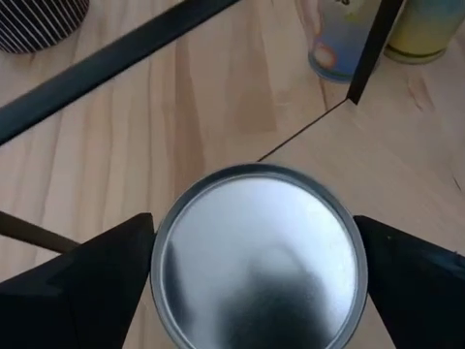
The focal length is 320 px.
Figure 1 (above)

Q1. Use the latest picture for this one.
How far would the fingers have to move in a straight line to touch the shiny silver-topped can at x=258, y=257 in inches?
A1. approximately 0.6 inches

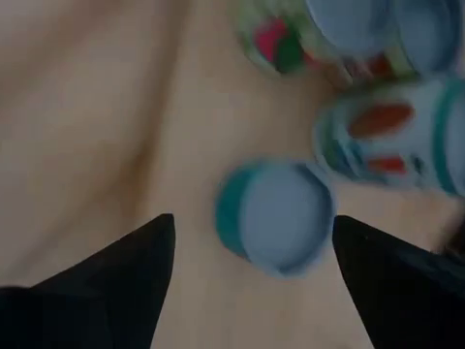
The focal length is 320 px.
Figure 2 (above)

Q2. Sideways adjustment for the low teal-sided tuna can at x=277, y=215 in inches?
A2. right: 0.7 inches

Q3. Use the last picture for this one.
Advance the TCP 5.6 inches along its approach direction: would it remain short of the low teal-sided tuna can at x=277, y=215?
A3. no

